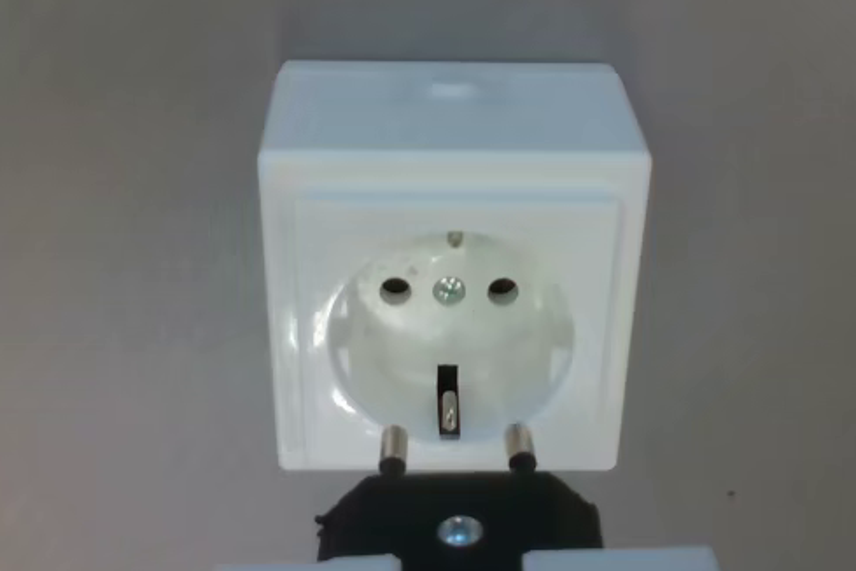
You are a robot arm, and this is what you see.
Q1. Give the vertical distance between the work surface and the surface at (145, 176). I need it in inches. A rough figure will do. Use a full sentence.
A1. Measured up from the work surface, the surface at (145, 176) is at 0 inches.

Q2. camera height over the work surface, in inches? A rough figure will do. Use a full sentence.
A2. The camera is 8 inches above the work surface.

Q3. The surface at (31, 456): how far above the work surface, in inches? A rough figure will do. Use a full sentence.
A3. Relative to the work surface, the height of the surface at (31, 456) is 0 inches.

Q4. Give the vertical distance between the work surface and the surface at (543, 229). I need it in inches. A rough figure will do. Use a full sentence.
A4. Relative to the work surface, the height of the surface at (543, 229) is 2 inches.

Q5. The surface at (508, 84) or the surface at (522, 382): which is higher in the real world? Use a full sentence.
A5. Of the surface at (508, 84) and the surface at (522, 382), the surface at (522, 382) is higher.

